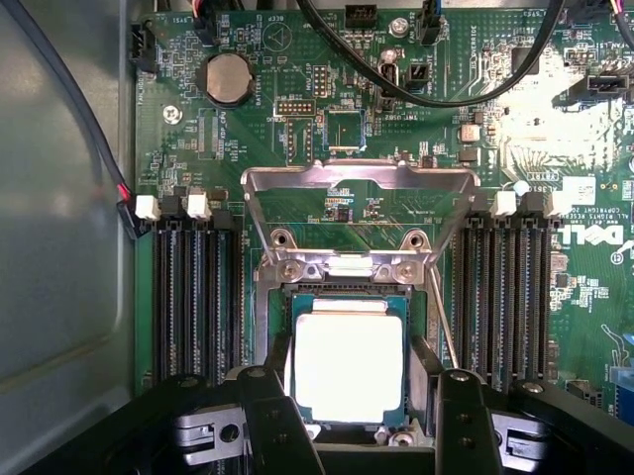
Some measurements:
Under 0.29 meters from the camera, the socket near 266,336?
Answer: Yep.
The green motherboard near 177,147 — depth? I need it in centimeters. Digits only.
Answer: 17
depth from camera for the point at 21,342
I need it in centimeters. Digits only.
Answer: 11
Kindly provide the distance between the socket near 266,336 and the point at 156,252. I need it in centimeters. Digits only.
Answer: 6
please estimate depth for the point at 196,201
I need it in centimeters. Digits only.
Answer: 15
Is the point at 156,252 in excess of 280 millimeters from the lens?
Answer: Nope.
